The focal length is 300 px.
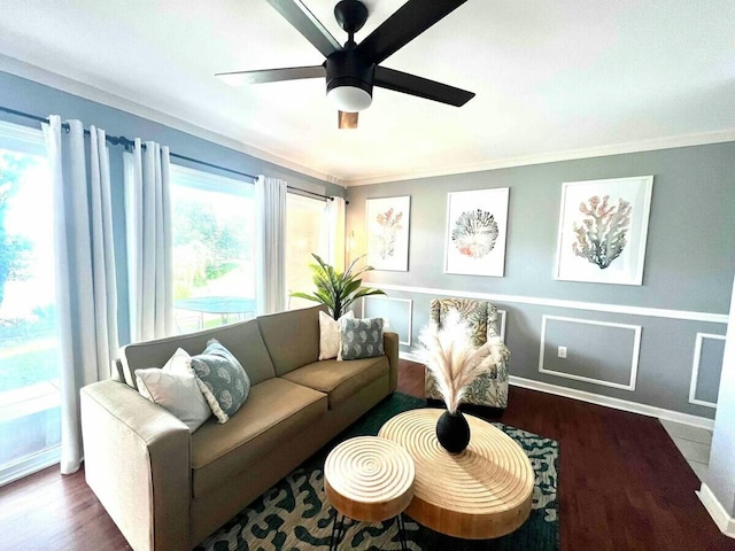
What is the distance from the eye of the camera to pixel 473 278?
3607 mm

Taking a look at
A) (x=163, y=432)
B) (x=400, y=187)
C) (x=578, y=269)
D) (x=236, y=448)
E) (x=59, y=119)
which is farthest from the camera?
(x=400, y=187)

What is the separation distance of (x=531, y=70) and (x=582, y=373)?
2819mm

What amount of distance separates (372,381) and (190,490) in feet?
4.91

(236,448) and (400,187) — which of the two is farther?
(400,187)

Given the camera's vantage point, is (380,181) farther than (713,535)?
Yes

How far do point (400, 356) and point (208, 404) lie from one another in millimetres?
2837

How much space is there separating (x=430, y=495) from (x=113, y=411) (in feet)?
4.85

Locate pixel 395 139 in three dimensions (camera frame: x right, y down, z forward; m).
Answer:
(0.27, -1.29, 2.84)

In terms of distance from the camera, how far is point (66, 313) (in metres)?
1.88

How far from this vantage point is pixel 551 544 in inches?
58.5

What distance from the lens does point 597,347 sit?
2967 mm

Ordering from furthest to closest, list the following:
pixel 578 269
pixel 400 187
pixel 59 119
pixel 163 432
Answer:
pixel 400 187
pixel 578 269
pixel 59 119
pixel 163 432

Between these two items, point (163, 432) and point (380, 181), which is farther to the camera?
point (380, 181)

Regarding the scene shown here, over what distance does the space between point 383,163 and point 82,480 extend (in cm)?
371

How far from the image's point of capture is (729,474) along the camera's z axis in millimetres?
1604

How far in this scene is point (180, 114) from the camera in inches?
96.6

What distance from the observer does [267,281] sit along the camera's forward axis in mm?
3240

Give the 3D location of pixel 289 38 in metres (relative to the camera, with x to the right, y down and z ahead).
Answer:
(-0.40, -1.22, 1.54)

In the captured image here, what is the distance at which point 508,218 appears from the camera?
3.35m

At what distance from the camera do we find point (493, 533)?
115 centimetres

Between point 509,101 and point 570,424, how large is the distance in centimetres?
266

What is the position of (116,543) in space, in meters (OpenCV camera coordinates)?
(-1.20, 1.29, 1.44)
